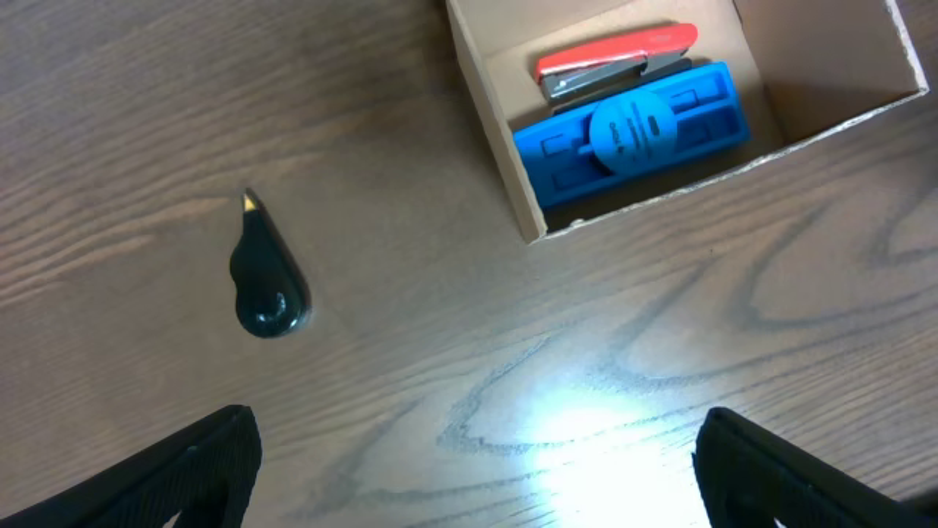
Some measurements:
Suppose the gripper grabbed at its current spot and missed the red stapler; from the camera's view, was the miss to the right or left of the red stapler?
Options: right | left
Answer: left
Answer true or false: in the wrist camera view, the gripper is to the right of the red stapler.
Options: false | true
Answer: false
